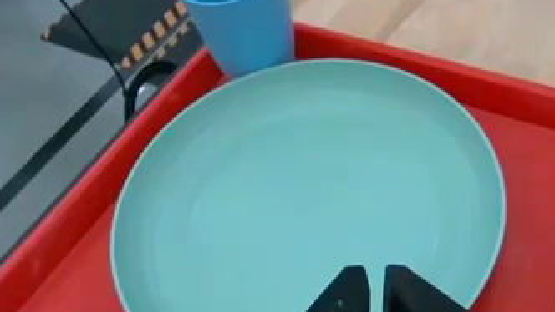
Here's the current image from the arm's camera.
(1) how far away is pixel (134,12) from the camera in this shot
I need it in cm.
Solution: 218.0 centimeters.
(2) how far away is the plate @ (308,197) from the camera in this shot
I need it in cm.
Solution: 37.7 centimeters.
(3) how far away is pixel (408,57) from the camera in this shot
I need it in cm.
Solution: 41.0 centimeters.
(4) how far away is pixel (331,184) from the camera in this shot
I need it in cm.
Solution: 37.9 centimeters.
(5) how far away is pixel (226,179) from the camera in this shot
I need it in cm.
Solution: 40.0 centimeters.
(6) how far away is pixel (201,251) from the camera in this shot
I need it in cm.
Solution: 36.8 centimeters.
